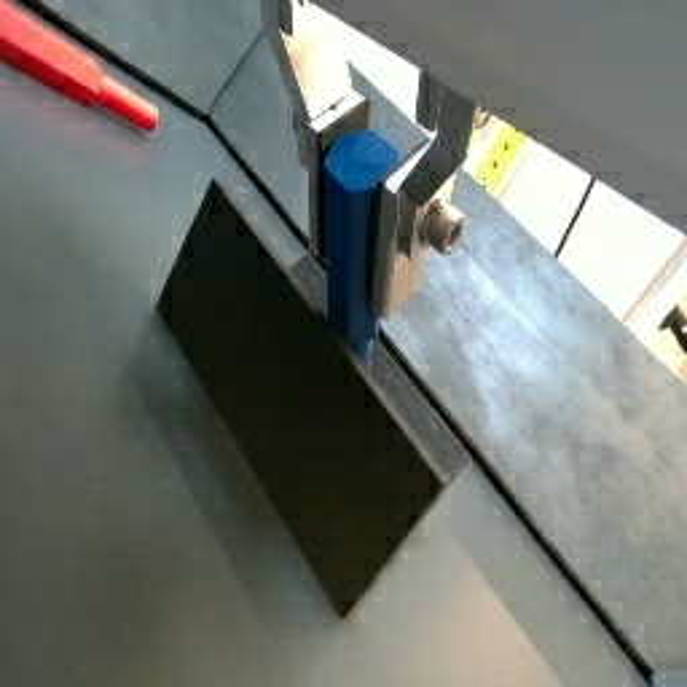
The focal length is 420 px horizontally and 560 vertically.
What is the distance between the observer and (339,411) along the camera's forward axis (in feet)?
0.45

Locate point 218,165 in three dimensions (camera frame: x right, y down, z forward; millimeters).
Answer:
(-112, -131, 403)

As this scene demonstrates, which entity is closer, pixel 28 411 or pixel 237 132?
pixel 28 411

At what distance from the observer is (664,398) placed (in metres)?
0.37

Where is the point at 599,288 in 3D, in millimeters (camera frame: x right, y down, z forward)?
(306, -50, 482)

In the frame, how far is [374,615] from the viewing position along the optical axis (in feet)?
0.48

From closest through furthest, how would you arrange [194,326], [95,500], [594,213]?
1. [95,500]
2. [194,326]
3. [594,213]

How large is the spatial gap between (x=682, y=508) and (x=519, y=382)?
14.1 centimetres

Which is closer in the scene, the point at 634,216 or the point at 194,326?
the point at 194,326

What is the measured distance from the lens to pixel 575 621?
0.27m

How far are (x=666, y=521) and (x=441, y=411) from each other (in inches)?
7.23

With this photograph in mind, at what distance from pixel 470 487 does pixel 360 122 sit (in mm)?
224

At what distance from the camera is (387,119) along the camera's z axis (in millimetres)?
500

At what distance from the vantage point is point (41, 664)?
0.252ft

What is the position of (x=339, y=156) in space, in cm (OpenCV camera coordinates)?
(0.1, -4.3, 12.8)

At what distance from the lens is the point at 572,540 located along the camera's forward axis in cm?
31.5

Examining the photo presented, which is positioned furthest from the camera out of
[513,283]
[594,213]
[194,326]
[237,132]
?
[594,213]

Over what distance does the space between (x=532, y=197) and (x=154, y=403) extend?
1.711ft

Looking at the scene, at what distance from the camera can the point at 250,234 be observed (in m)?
0.15

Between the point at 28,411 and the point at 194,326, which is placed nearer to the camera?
the point at 28,411

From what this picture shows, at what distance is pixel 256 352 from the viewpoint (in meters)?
0.15

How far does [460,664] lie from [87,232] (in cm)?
20.1
